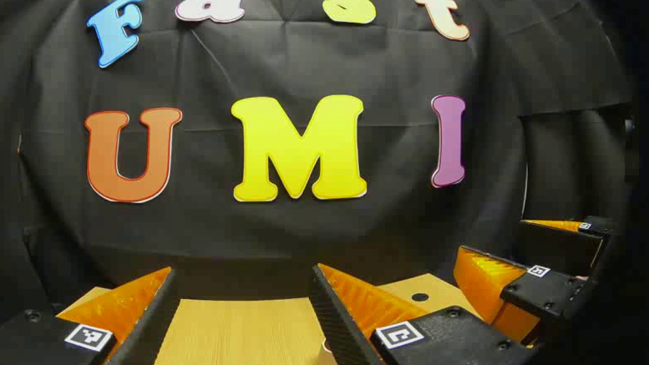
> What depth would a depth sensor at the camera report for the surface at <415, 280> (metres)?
0.746 m
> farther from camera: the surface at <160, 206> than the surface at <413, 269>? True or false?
false
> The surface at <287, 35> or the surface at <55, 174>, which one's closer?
the surface at <55, 174>
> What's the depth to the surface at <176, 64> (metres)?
0.588 m
